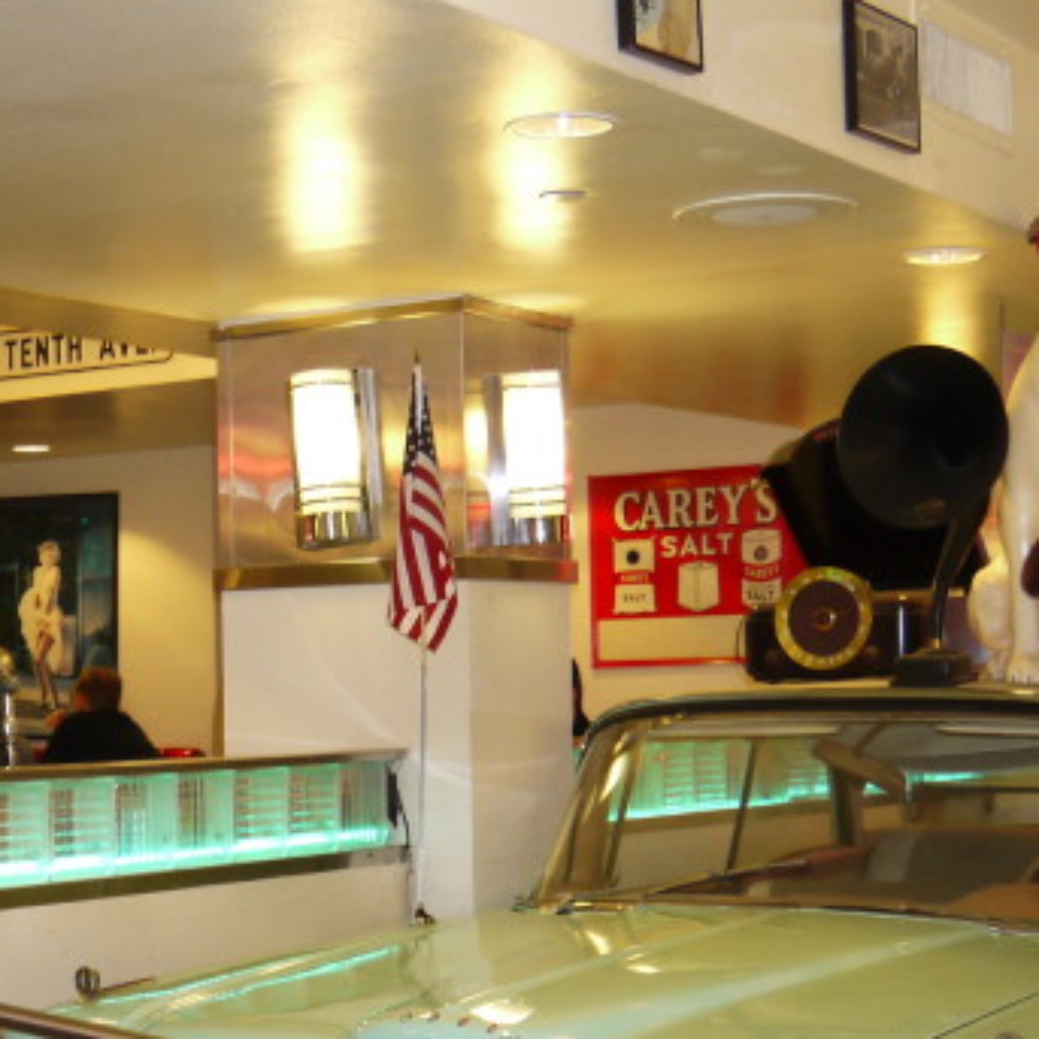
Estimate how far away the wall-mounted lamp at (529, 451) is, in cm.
561.9
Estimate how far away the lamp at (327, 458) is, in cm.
564.7
